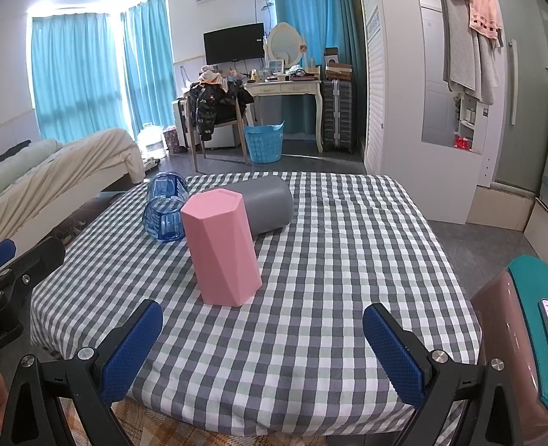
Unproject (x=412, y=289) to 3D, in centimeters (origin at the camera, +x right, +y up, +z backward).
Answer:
(14.4, -6.7, -21.6)

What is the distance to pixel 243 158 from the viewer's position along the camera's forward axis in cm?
226.9

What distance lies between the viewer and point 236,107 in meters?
1.782

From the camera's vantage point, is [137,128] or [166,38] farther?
[137,128]

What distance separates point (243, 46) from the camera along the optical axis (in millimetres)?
2167

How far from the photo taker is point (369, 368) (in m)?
0.153

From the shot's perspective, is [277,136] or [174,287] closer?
[174,287]

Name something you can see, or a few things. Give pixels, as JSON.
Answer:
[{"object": "teal stool", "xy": [526, 297]}]

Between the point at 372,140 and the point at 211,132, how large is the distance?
1165 mm

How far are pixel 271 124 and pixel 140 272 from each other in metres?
2.664

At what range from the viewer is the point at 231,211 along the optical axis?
18.2 cm

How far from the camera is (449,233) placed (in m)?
1.085

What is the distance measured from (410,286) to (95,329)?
332 millimetres

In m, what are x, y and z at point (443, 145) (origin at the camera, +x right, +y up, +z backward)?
(0.860, 0.402, -0.970)

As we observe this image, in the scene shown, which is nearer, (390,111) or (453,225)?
(390,111)

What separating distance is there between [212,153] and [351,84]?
159.7 cm

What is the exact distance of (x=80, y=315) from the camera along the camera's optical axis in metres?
0.196

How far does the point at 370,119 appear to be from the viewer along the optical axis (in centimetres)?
155.0
